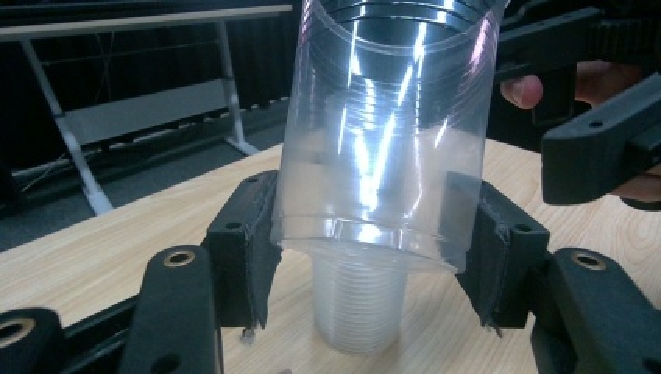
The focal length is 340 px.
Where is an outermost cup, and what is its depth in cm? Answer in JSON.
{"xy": [395, 58], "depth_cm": 7.3}
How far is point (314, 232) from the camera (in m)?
0.074
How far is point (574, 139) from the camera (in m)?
0.083
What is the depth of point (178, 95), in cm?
163.0
